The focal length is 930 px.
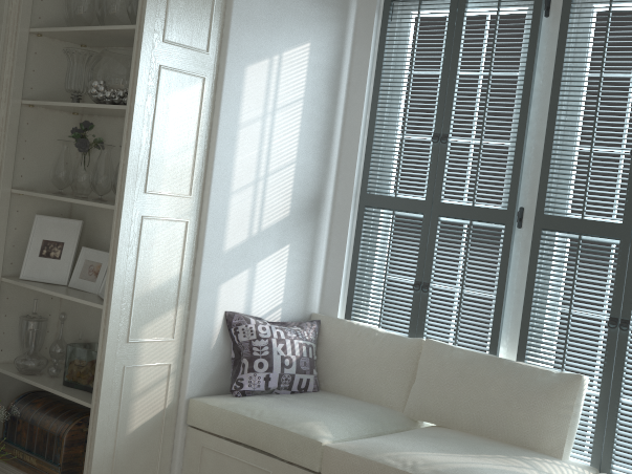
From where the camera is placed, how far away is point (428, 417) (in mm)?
3932

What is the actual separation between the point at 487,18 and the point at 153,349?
6.70 feet

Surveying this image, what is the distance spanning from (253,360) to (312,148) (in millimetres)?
1044

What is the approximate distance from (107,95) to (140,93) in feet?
1.10

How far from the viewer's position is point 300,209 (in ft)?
14.5

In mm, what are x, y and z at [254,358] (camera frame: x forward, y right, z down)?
(4098, -267, 529)

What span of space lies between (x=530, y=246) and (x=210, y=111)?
4.81 feet

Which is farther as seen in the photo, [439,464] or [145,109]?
[145,109]

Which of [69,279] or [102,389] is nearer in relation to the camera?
[102,389]

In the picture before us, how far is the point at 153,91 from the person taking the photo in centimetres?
377

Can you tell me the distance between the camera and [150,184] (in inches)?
150

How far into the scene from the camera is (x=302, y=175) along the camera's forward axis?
14.4 ft

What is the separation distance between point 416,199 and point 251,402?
1.16 meters

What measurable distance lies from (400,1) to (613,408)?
2.08 m

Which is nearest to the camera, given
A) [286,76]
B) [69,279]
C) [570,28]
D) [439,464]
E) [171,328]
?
[439,464]

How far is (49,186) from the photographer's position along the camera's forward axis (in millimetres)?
4541

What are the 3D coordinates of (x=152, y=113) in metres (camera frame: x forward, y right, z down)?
(3.78, -0.65, -0.49)

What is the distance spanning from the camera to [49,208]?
14.9 feet

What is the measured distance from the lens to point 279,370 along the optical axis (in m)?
4.12

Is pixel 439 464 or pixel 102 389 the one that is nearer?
pixel 439 464

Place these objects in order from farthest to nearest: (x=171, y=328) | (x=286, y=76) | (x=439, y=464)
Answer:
(x=286, y=76) > (x=171, y=328) > (x=439, y=464)

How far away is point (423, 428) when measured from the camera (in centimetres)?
389

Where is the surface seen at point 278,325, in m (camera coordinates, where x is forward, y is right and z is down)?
(4.30, -0.17, 0.41)
